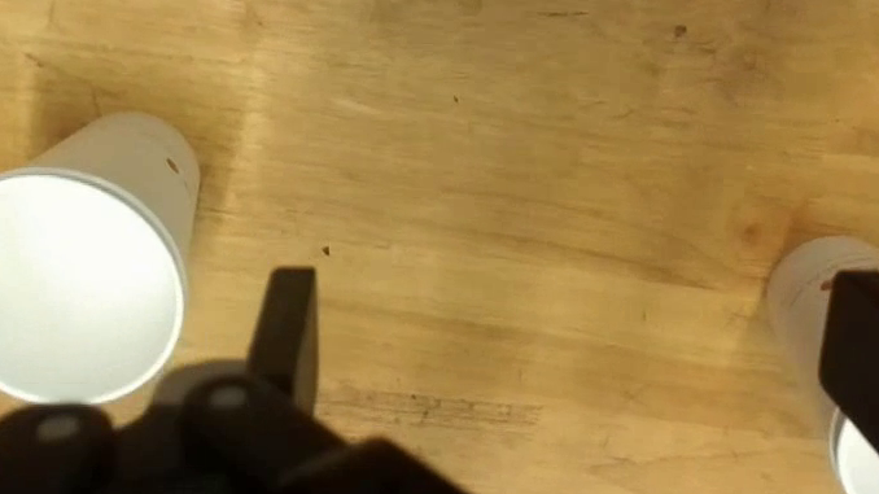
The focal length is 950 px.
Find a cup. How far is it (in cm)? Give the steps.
Position in the image: (55, 284)
Edge pixels: (24, 168), (141, 384)
Span in the image = √((141 − 24)² + (384 − 168)²) = 246 px
Actual span ≈ 8.6 cm
Depth = focal length × actual span ÷ span in the image = 950 × 8.6 ÷ 246 = 33.2 cm
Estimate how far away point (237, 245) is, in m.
0.447
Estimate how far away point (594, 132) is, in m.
0.425
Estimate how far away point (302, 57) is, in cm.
41.3
